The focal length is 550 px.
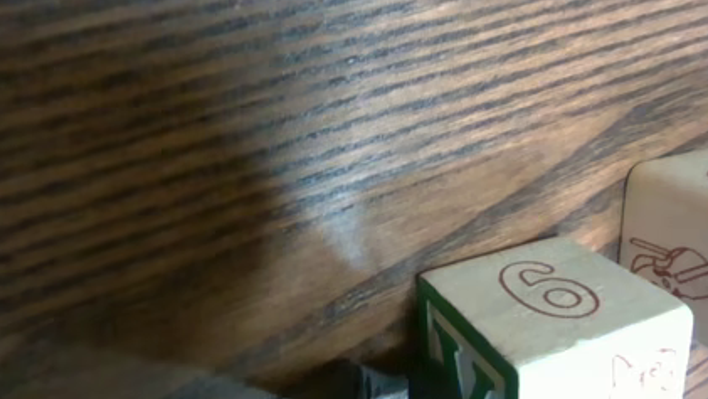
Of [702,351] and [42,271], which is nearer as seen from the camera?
[42,271]

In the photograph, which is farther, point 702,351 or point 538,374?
point 702,351

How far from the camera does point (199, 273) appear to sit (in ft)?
0.26

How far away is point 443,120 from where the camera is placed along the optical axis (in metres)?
0.09

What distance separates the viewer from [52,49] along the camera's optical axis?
6.5 centimetres

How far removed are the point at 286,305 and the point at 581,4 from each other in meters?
0.07

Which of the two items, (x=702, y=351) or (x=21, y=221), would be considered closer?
(x=21, y=221)

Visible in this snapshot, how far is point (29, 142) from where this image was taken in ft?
0.22

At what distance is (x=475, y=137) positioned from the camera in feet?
0.29

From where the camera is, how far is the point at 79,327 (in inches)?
3.03

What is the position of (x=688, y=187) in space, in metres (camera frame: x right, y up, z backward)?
(0.058, 0.002, -0.092)

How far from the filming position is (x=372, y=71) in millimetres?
79

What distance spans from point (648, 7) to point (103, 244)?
95 millimetres

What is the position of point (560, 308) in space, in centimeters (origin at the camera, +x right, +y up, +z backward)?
(3.1, -1.6, -8.0)

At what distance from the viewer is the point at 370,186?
85mm

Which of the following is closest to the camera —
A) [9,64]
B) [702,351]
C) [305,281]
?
[9,64]

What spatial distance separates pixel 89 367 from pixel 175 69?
44 mm

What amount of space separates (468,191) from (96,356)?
6.2 cm

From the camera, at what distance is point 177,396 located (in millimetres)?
85

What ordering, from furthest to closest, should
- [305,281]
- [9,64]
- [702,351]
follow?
[702,351]
[305,281]
[9,64]

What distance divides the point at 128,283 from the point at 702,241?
0.09 m

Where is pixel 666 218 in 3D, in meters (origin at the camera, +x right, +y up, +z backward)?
(0.057, -0.003, -0.096)
